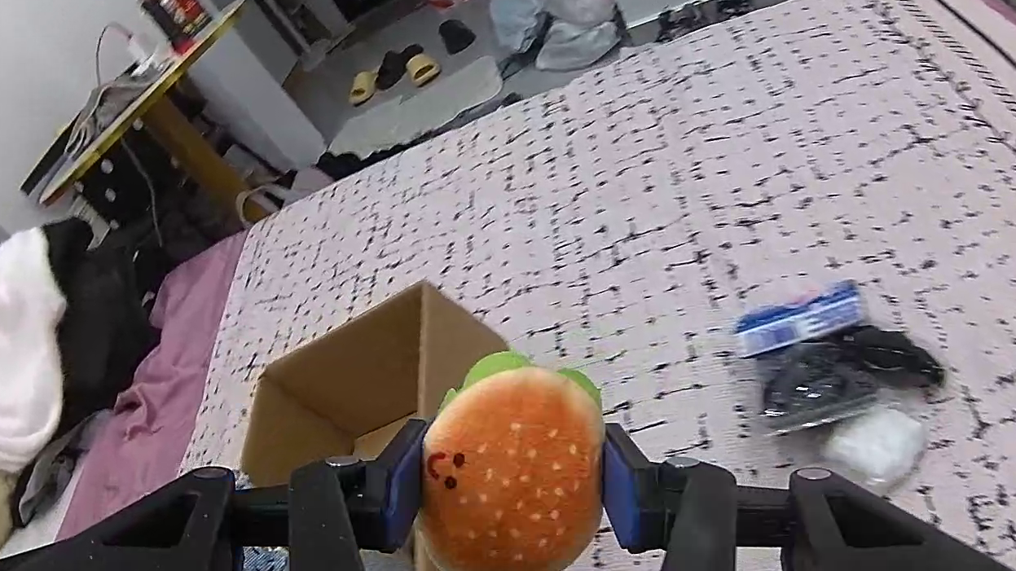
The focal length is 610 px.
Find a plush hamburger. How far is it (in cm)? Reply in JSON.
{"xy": [512, 448], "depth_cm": 11.6}
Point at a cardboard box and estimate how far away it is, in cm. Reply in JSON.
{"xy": [340, 393], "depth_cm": 40.2}
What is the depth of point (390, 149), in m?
1.70
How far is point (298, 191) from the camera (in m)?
1.26
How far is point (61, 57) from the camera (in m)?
1.40
